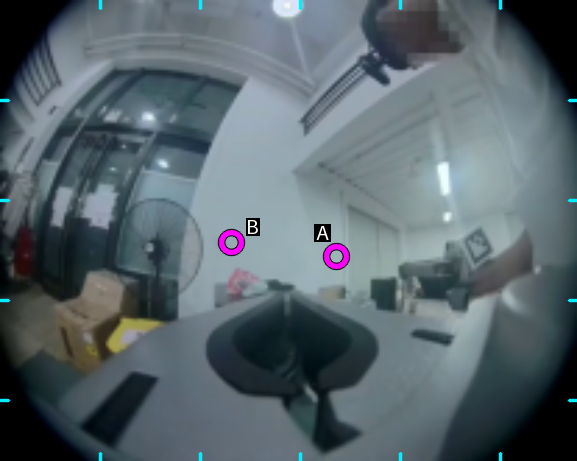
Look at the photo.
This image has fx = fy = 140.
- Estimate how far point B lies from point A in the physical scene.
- 5.5 ft
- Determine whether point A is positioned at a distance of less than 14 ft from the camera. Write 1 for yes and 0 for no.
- 1
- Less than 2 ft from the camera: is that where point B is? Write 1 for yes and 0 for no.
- 0
